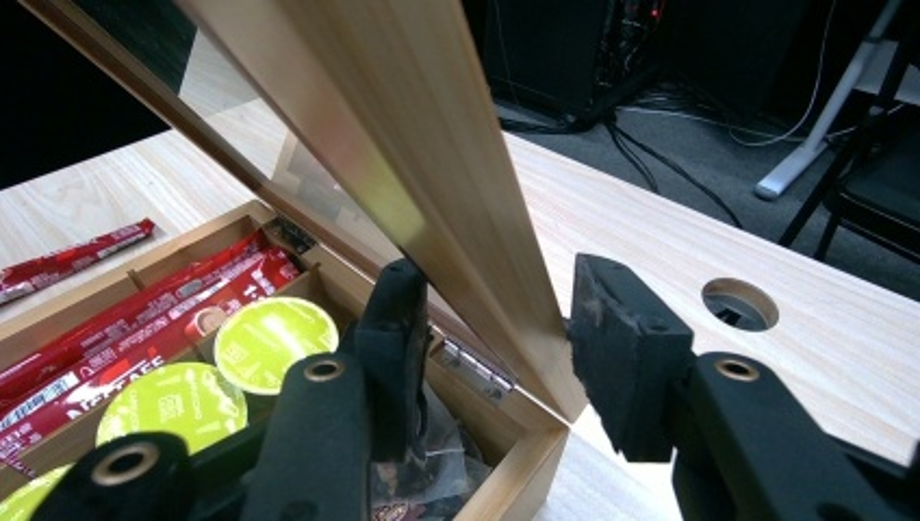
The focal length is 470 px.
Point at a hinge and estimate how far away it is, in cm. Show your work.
Position in the image: (489, 385)
Edge pixels: (443, 347), (505, 395)
Size in pixels = √((505 − 443)² + (395 − 347)²) = 78 px
Real size ≈ 3.5 cm
Distance from the camera = focal length × real size ÷ size in pixels = 470 × 3.5 ÷ 78 = 21.1 cm
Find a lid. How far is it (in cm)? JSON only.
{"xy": [363, 70], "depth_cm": 4.6}
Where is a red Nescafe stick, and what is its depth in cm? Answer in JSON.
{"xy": [27, 276], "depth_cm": 33.1}
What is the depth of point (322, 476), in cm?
5.0
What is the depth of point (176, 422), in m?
0.189
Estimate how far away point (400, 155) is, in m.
0.054
